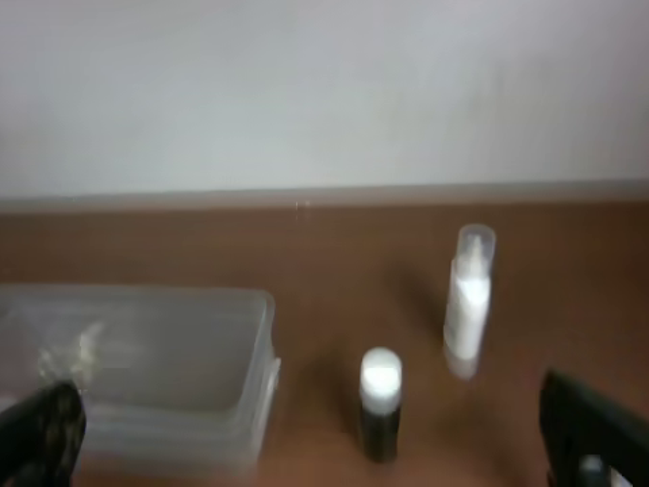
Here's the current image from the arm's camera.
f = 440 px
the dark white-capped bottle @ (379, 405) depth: 32 cm
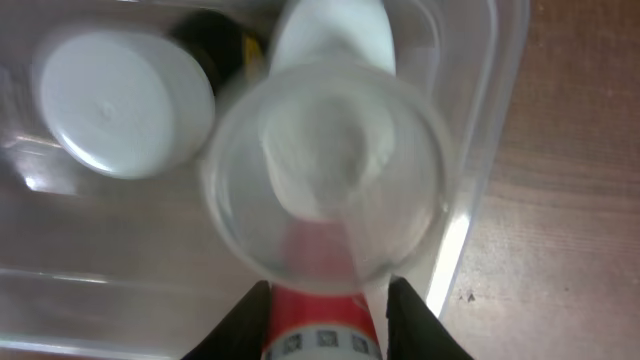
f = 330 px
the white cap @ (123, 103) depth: 6 cm
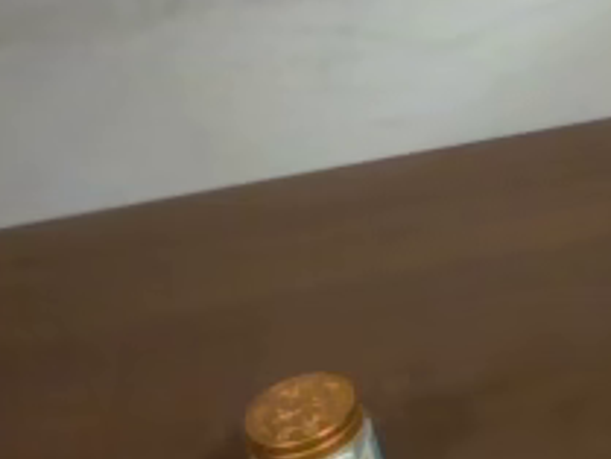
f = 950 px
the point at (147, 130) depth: 64 cm
